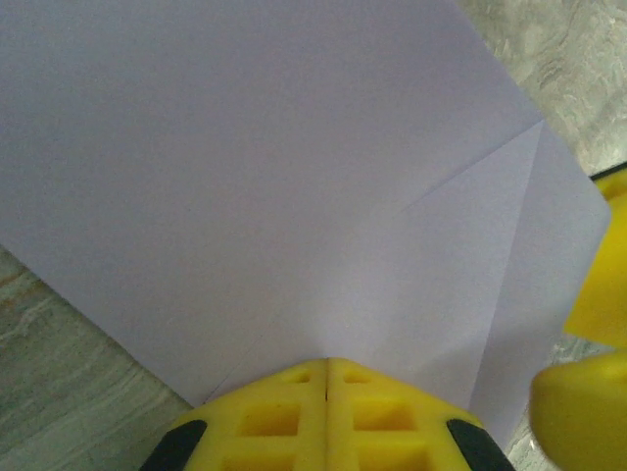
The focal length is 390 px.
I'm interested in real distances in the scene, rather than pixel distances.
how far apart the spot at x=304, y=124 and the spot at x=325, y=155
I get 9 millimetres.

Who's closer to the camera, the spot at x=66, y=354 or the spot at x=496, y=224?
The closer one is the spot at x=66, y=354.

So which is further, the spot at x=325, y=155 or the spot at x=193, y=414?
The spot at x=325, y=155 lies farther out.

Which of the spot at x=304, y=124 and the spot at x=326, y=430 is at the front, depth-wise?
The spot at x=326, y=430 is nearer the lens.

